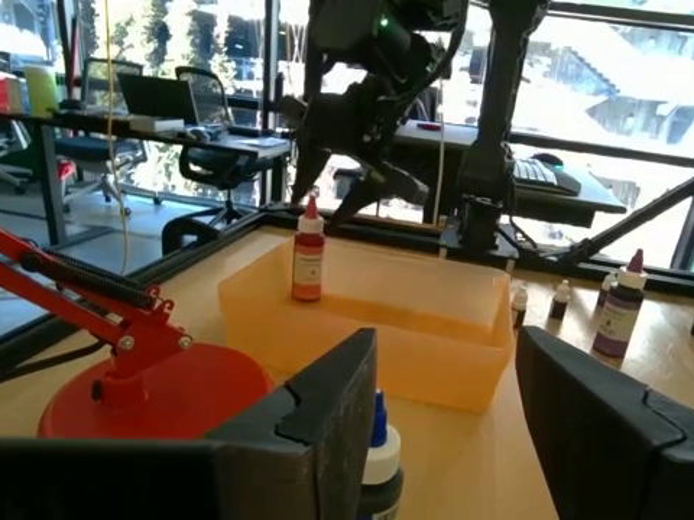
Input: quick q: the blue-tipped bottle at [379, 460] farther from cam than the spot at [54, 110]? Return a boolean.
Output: false
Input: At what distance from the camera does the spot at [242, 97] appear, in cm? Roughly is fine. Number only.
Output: 345
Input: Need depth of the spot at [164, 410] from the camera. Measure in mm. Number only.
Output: 314
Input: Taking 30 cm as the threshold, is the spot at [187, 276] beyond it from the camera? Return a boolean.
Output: true
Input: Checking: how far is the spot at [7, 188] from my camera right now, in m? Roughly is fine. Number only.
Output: 3.68
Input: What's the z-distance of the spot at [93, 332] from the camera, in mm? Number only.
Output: 290
